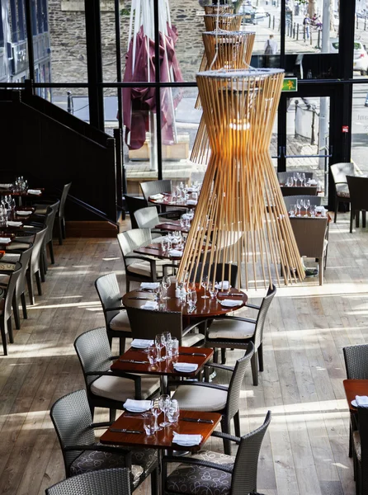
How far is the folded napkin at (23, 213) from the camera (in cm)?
1164.8
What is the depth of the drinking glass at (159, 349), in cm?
640.6
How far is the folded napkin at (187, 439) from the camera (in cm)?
530.5
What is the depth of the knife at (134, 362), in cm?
643.4
